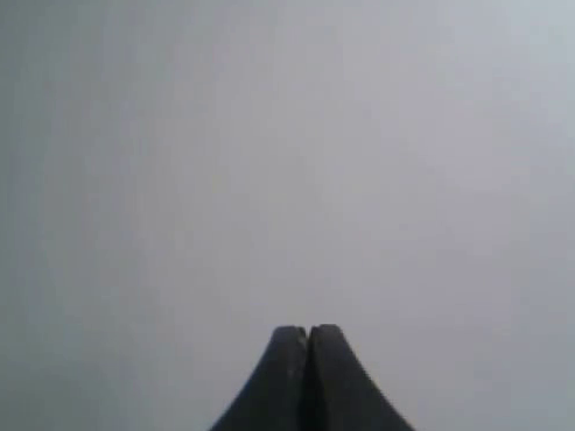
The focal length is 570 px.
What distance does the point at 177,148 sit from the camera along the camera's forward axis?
0.437 meters

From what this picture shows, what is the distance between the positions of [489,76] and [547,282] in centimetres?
15.4

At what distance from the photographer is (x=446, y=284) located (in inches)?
16.17

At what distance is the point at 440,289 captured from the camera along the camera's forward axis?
41.1cm

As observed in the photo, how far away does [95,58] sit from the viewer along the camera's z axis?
0.448m

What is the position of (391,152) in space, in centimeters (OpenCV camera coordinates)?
(7.6, -4.7, 42.0)

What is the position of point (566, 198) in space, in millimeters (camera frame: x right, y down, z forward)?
(198, -12, 405)

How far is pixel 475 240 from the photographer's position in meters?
0.410

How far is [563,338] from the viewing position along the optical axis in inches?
15.74

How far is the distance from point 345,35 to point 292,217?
0.142m

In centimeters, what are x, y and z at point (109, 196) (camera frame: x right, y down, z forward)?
(-13.5, -1.5, 44.1)

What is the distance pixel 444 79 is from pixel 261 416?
1.246 feet

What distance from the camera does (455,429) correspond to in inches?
15.91

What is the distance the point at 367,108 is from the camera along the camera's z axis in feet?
1.390

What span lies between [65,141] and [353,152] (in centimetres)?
22.0

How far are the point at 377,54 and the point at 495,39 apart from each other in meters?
0.085

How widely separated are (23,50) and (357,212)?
0.286 m

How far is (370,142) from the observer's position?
1.385 feet
